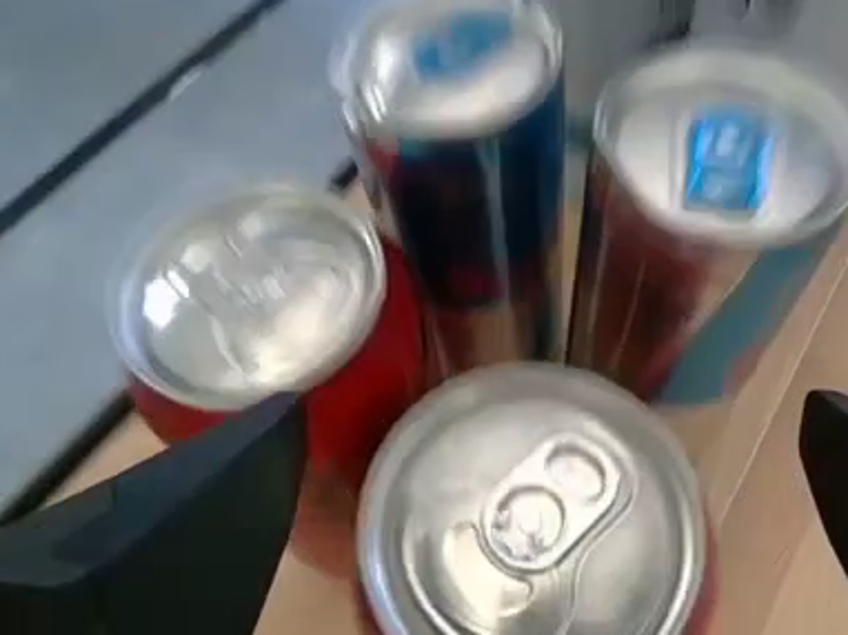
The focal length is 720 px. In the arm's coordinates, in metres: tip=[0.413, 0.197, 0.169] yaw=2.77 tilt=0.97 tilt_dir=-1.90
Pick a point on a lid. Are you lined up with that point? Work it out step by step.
Lid: pixel (533, 542)
Where the gripper would land, going straight down: (545, 452)
Error right in the image ≈ -0.002 m
Error up in the image ≈ -0.014 m
Image right, in the arm's axes = (cos(yaw), sin(yaw)) = (cos(2.77), sin(2.77)) = (-0.932, 0.363)
Image up, in the arm's axes = (-sin(yaw), cos(yaw)) = (-0.363, -0.932)
Move = error right · image right + error up · image up = -0.002 · (-0.932, 0.363) + (-0.014) · (-0.363, -0.932) = (0.007, 0.012) m
Target = tip + move = (0.413, 0.197) + (0.007, 0.012) = (0.420, 0.209) m
Distance to move = √(0.007² + 0.012²) = 0.014 m
Lined up (within 0.02 m)? 0.014 < 0.02, so yes
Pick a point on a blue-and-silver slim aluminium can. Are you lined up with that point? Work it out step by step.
Blue-and-silver slim aluminium can: pixel (451, 58)
Where the gripper would land, going straight down: (545, 452)
Error right in the image ≈ -0.016 m
Error up in the image ≈ 0.089 m
Image right, in the arm's axes = (cos(yaw), sin(yaw)) = (cos(2.77), sin(2.77)) = (-0.932, 0.363)
Image up, in the arm's axes = (-sin(yaw), cos(yaw)) = (-0.363, -0.932)
Move = error right · image right + error up · image up = -0.016 · (-0.932, 0.363) + 0.089 · (-0.363, -0.932) = (-0.017, -0.089) m
Target = tip + move = (0.413, 0.197) + (-0.017, -0.089) = (0.396, 0.108) m
Distance to move = √((-0.017)² + (-0.089)²) = 0.091 m
Lined up (within 0.02 m)? 0.091 ≥ 0.02, so no
